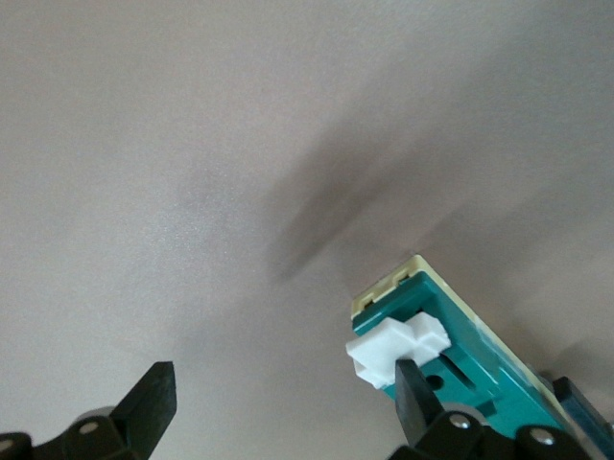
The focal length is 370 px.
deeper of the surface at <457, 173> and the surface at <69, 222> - the surface at <69, 222>
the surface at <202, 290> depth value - 0.205 m
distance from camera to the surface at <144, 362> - 0.232 m
